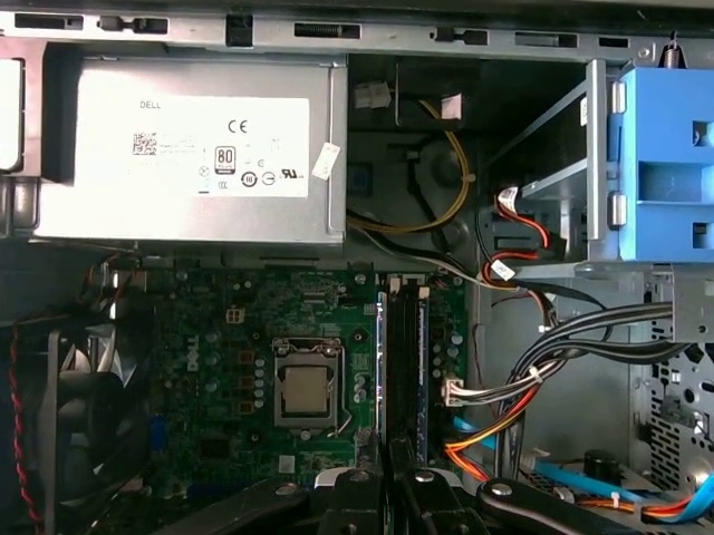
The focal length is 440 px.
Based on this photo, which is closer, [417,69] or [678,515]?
[417,69]

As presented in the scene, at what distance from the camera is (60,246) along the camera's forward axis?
0.220 m

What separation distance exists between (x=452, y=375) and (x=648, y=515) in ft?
0.463

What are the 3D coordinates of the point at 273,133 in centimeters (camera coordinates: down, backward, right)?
(-6.0, -18.8, -3.5)

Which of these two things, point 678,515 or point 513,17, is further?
point 678,515

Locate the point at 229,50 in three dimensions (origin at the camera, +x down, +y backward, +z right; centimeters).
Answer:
(-9.3, -18.3, -5.2)

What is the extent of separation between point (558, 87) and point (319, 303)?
0.205 metres

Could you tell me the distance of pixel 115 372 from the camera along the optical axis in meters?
0.248

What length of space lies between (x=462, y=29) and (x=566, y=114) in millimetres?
75

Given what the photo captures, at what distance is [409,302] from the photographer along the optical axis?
321 millimetres

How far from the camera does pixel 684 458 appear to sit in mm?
309

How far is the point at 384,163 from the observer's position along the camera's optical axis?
0.343m

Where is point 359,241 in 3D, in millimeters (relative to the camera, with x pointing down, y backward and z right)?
(-25, -339, 3)

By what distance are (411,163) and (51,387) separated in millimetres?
268

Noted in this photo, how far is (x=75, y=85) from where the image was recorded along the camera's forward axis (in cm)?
18.5

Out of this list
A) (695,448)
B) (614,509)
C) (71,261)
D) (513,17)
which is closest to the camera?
(513,17)

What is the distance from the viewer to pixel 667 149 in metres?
0.182

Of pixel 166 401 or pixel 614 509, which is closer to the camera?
pixel 614 509

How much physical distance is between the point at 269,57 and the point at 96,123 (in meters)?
0.078

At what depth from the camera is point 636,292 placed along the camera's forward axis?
0.954ft

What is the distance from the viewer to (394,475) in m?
0.113

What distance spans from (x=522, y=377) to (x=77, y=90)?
0.939 feet

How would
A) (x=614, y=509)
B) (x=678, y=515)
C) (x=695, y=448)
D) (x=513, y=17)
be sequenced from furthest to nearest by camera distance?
(x=695, y=448) > (x=614, y=509) > (x=678, y=515) > (x=513, y=17)
